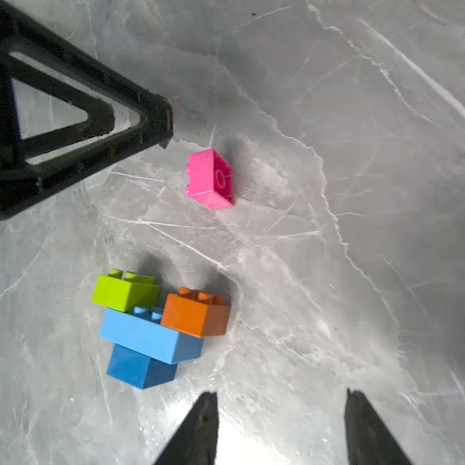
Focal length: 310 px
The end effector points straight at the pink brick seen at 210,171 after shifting 4.5 cm to the left and 2.9 cm up.
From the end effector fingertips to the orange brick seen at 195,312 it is 11.0 cm.
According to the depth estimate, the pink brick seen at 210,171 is 21.4 cm from the camera.
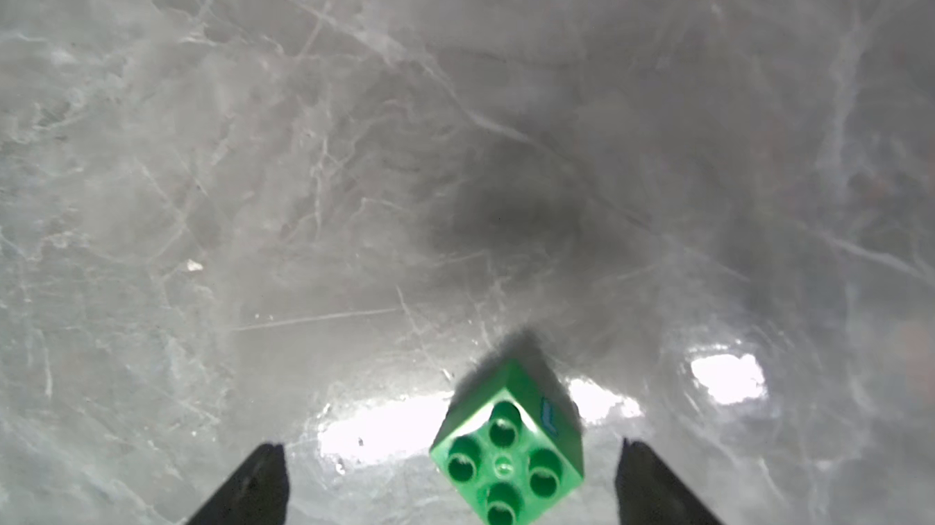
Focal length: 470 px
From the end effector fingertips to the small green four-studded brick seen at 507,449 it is 3.7 cm.
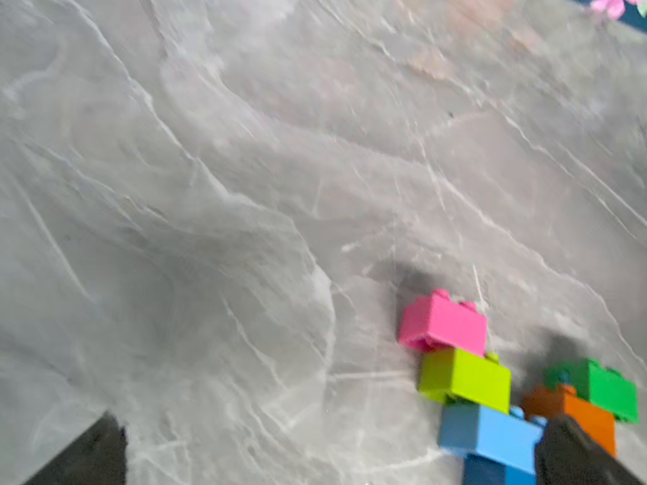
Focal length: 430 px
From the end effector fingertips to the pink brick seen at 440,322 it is 11.9 cm.
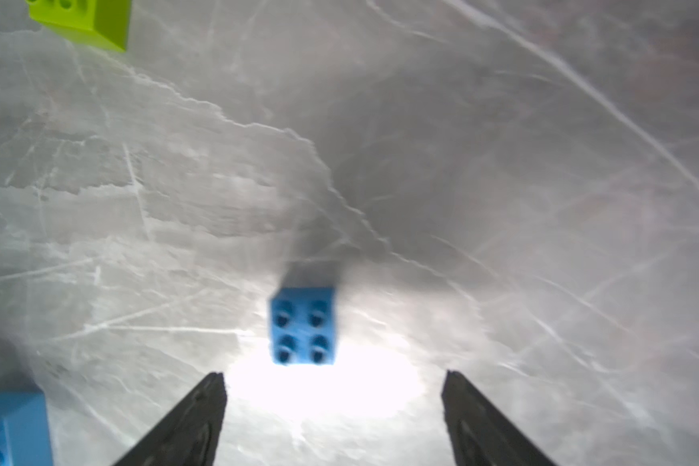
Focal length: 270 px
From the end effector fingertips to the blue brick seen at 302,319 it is 3.6 cm.
